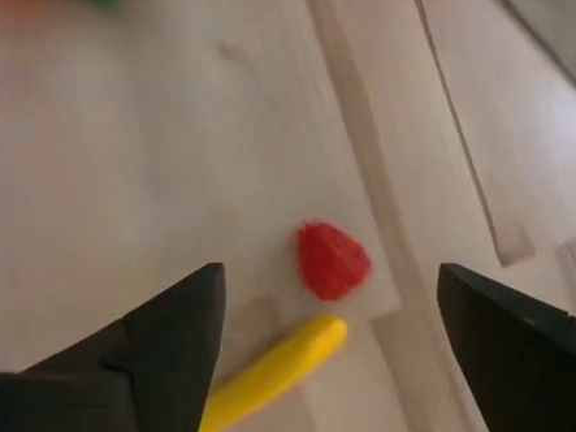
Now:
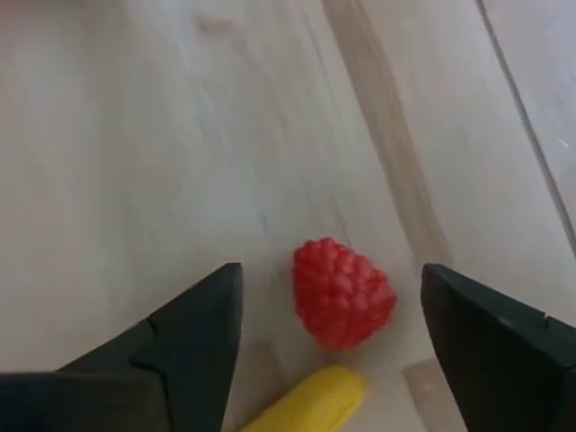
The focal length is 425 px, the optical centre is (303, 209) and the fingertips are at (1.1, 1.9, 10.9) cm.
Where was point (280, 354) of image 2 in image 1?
[278, 307]
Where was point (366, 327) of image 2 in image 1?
[349, 285]
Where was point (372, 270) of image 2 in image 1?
[355, 244]
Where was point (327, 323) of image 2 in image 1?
[319, 281]
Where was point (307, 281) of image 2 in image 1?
[305, 251]
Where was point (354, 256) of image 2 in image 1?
[341, 234]
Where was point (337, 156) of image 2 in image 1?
[327, 160]
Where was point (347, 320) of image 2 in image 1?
[335, 280]
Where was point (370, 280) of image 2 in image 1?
[353, 251]
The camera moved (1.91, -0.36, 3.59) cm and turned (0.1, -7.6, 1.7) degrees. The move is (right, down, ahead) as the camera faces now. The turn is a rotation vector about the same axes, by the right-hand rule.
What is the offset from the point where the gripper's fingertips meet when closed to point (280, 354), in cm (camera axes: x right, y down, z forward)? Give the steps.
In image 1: (278, 307)
Lens distortion: small
Without the rotation = (278, 307) rotated by (-0.1, 7.6, -1.7) degrees = (337, 308)
Disparity in x = 337 − 280 = 57 px
Pixels from centre = 337 − 303 = 34 px
Depth = (focal length × move right − pixels from centre × move ahead) ÷ disparity = (425 × 1.91 − 34 × 3.59) ÷ 57 = (811.75 − 122.06) ÷ 57 = 689.69 ÷ 57 = 12.1 cm
Right of the camera = (x − centre x) × depth ÷ focal length = (280 − 303) × 12.1 ÷ 425 = -0.7 cm
Down from the camera = (y − centre y) × depth ÷ focal length = (354 − 209) × 12.1 ÷ 425 = 4.1 cm
Offset = (right, down, depth) − fingertips = (-0.7, 4.1, 12.1) − (1.1, 1.9, 10.9) = (-1.8, 2.2, 1.2) cm
Would closing now pinch that exact spot? no
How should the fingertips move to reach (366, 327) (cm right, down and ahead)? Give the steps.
In image 1: (349, 285)
Lens distortion: small
Without the rotation = (349, 285) rotated by (-0.1, 7.6, -1.7) degrees = (410, 285)
Disparity in x = 410 − 366 = 44 px
Pixels from centre = 410 − 303 = 107 px
Depth = (focal length × move right − pixels from centre × move ahead) ÷ disparity = (425 × 1.91 − 107 × 3.59) ÷ 44 = (811.75 − 384.13) ÷ 44 = 427.62 ÷ 44 = 9.7 cm
Right of the camera = (x − centre x) × depth ÷ focal length = (366 − 303) × 9.7 ÷ 425 = 1.4 cm
Down from the camera = (y − centre y) × depth ÷ focal length = (327 − 209) × 9.7 ÷ 425 = 2.7 cm
Offset = (right, down, depth) − fingertips = (1.4, 2.7, 9.7) − (1.1, 1.9, 10.9) = (0.3, 0.8, -1.2) cm
Would closing now pinch that exact spot? yes
